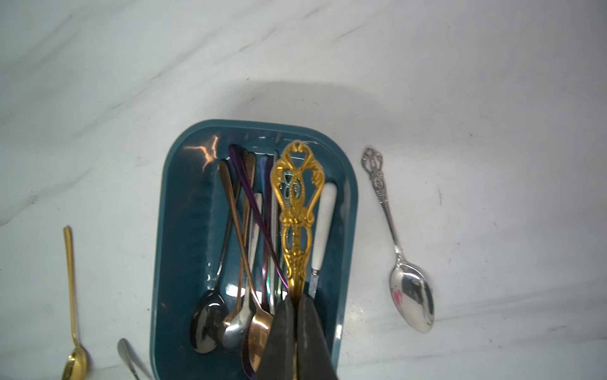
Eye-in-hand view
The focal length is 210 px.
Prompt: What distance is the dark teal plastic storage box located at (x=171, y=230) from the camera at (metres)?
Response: 0.19

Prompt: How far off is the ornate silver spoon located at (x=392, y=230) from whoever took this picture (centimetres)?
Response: 21

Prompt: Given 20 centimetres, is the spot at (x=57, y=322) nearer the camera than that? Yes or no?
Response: no

